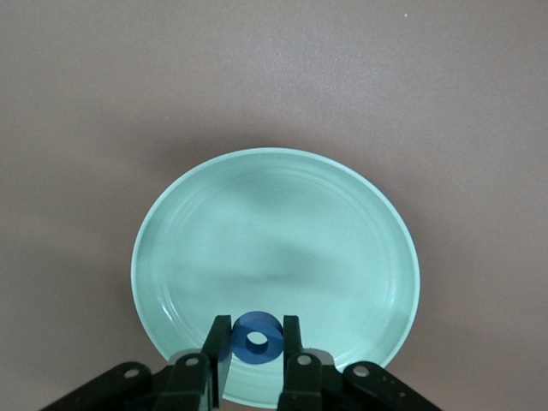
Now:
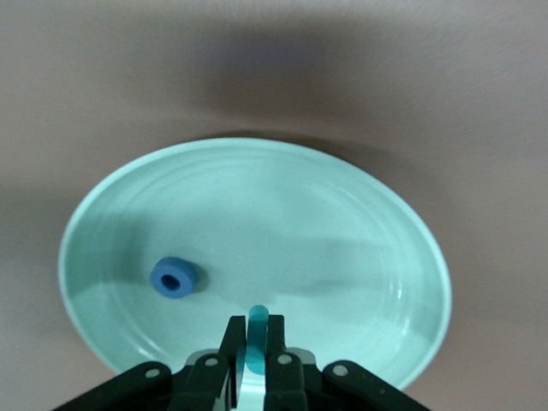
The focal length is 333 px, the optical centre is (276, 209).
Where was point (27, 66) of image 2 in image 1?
[175, 80]
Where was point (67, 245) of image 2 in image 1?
[159, 201]
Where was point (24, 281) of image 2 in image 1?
[85, 234]
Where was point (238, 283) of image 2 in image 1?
[263, 268]
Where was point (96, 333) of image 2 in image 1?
[139, 285]
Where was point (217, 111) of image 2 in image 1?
[288, 137]
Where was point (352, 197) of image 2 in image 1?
[364, 211]
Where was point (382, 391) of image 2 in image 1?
on the gripper
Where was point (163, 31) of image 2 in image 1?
[272, 82]
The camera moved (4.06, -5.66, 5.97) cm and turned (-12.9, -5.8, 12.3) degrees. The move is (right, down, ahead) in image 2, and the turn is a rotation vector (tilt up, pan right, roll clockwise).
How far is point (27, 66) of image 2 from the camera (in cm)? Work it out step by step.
Same point in image 1: (175, 80)
Lens distortion: small
Without the rotation = (175, 80) rotated by (12.9, 5.8, -12.3) degrees = (166, 15)
Parallax in x = 166 − 27 = 139 px
Pixels from centre = 166 − 276 = -110 px
Depth = (focal length × move right − pixels from centre × move ahead) ÷ parallax = (333 × 4.06 − (-110) × 5.97) ÷ 139 = (1351.98 − (-656.7)) ÷ 139 = 2008.68 ÷ 139 = 14.5 cm
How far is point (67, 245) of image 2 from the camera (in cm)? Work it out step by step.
Same point in image 1: (159, 201)
Lens distortion: small
Without the rotation = (159, 201) rotated by (12.9, 5.8, -12.3) degrees = (186, 148)
Parallax in x = 186 − 67 = 119 px
Pixels from centre = 186 − 276 = -90 px
Depth = (focal length × move right − pixels from centre × move ahead) ÷ parallax = (333 × 4.06 − (-90) × 5.97) ÷ 119 = (1351.98 − (-537.3)) ÷ 119 = 1889.28 ÷ 119 = 15.9 cm
